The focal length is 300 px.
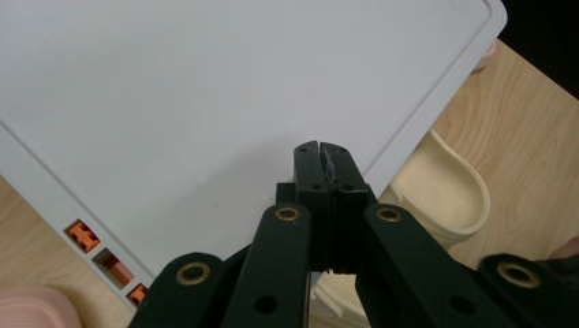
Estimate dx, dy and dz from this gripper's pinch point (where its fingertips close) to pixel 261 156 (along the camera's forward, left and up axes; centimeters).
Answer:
(1.4, 2.2, 1.0)

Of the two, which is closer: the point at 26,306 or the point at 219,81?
the point at 219,81

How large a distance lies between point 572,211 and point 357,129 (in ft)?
1.26

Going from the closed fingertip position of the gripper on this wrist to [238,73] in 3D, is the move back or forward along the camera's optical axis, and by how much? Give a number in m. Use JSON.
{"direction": "forward", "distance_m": 0.025}

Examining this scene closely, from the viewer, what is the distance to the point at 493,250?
30.9 cm

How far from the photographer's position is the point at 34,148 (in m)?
0.11

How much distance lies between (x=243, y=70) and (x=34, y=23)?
8.9cm

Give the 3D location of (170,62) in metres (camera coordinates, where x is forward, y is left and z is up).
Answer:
(0.132, 0.053, 0.045)

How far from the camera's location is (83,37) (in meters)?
0.13

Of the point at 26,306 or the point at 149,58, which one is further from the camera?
the point at 26,306

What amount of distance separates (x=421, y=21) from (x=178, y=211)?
0.17m

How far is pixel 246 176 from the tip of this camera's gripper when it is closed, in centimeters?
3.0

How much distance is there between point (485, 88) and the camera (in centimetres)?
40.6

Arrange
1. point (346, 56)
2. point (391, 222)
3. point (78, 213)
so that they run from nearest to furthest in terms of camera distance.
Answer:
point (391, 222) → point (78, 213) → point (346, 56)

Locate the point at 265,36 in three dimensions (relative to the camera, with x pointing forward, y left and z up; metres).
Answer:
(0.148, 0.011, 0.064)

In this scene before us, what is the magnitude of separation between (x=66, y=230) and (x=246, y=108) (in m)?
0.08

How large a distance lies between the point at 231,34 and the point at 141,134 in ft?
0.21

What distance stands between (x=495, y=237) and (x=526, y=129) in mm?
175

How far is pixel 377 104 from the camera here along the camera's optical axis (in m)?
0.15

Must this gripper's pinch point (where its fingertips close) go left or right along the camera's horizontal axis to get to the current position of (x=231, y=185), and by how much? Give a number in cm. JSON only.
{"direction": "left", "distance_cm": 3.4}

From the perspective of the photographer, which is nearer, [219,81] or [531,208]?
[219,81]

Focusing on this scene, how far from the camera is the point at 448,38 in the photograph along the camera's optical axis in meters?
0.17

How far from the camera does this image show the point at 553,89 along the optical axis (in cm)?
43.7

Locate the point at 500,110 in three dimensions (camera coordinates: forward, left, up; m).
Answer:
(0.396, -0.287, 0.072)

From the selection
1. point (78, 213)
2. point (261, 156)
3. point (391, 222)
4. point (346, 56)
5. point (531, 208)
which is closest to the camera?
point (391, 222)

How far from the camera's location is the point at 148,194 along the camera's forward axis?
0.364 ft

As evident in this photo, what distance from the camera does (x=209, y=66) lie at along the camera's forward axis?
13.6 cm
